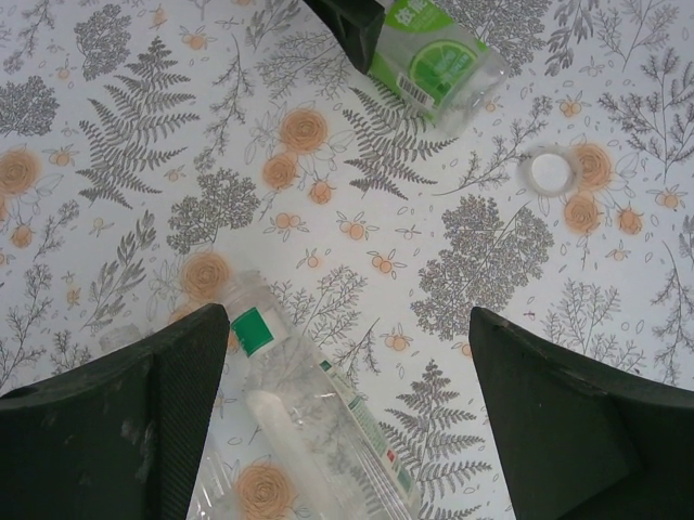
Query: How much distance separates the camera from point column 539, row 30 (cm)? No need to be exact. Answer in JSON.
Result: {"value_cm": 37}
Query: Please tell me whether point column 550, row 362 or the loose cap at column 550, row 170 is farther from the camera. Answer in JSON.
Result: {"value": "loose cap at column 550, row 170"}
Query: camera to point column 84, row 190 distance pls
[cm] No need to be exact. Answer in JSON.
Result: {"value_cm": 36}
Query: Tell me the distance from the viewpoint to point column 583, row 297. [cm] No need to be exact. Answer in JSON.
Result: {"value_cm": 33}
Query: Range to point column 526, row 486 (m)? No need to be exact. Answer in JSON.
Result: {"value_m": 0.10}
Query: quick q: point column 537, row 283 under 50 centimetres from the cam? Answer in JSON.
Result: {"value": true}
